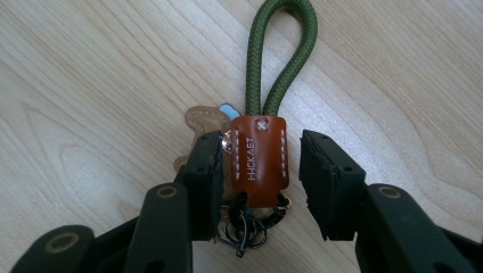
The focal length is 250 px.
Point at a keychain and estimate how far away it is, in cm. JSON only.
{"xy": [255, 155], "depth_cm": 10.6}
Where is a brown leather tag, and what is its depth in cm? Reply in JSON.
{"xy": [259, 131], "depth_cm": 10.7}
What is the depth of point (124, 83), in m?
0.128
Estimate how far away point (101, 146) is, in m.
0.127
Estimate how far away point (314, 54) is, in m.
0.126
